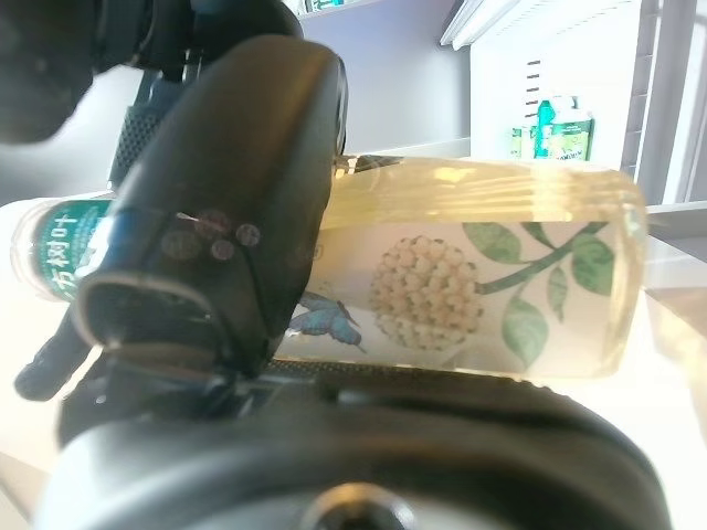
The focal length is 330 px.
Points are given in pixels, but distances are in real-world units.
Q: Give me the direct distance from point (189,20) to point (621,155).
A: 14.7 inches
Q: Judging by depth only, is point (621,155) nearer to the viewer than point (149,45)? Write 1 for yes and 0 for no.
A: 0
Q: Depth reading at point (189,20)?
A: 6.0 inches
